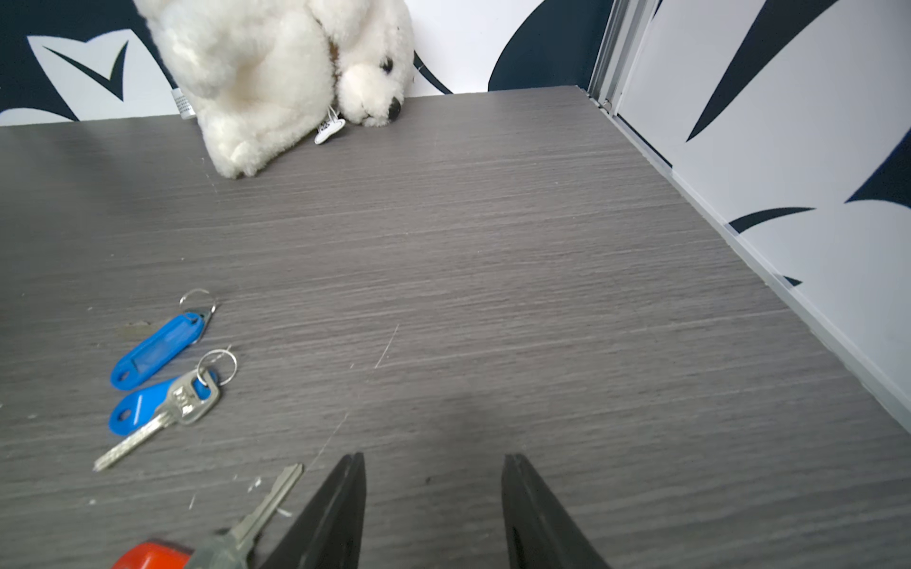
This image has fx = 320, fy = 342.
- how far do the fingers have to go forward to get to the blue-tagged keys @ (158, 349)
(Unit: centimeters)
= 8.2
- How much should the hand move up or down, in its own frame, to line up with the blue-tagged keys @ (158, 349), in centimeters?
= 2.2 down
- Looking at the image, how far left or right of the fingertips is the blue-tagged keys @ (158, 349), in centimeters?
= 16.1 to the left
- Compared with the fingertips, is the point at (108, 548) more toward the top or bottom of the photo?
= bottom
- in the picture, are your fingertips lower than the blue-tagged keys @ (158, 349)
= yes
